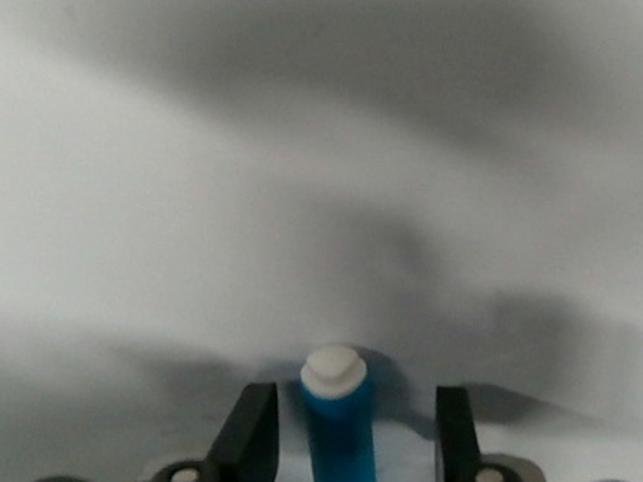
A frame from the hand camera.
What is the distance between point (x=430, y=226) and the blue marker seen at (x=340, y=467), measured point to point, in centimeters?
That's roughly 6.2 cm.
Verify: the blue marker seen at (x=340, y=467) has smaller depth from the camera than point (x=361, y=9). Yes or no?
No
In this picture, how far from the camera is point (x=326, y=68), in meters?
0.137 m.
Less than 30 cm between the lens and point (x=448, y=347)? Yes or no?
Yes
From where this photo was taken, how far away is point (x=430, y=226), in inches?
Maybe 5.9 in.
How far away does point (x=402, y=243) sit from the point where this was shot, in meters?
It's roughly 0.151 m from the lens.
